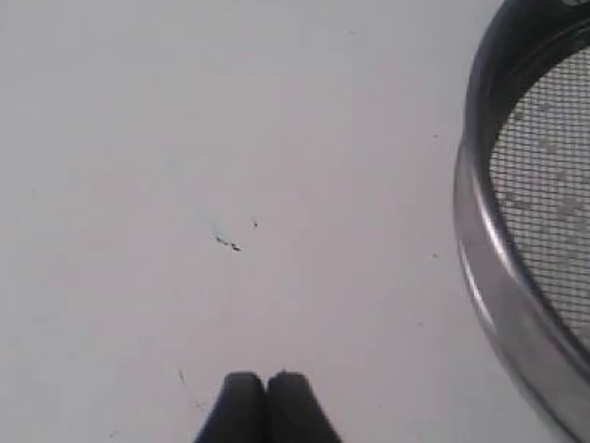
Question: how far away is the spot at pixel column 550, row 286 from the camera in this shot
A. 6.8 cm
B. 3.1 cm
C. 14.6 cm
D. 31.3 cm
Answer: D

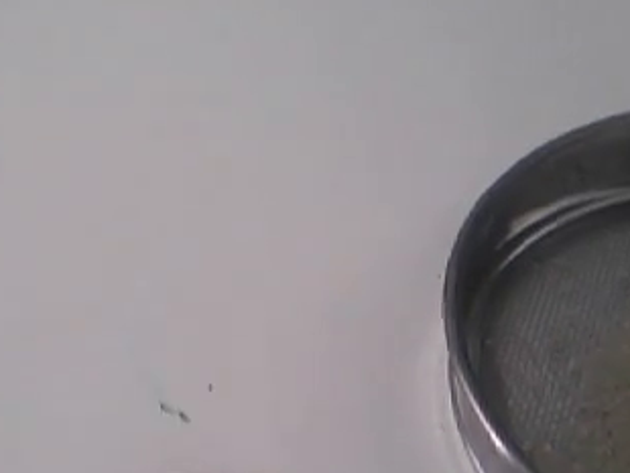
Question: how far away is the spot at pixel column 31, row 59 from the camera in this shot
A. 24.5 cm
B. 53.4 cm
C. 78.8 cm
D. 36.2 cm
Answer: B

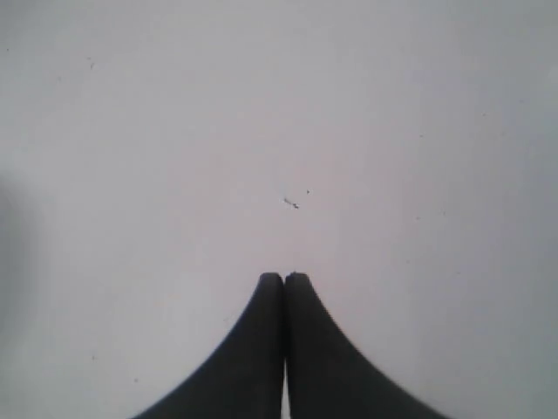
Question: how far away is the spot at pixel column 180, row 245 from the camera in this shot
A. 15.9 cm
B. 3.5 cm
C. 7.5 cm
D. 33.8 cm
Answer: D

